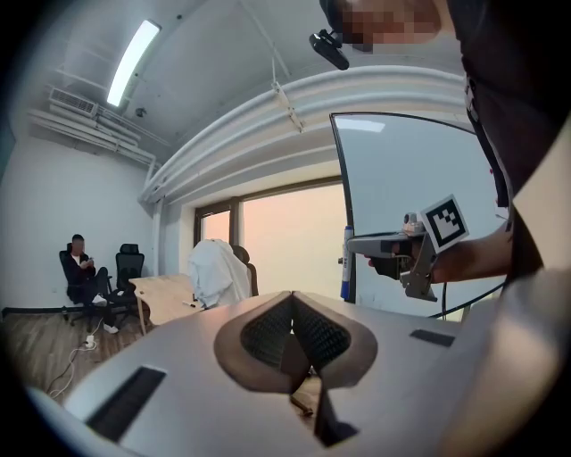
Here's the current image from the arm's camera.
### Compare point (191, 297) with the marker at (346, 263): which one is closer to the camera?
marker at (346, 263)

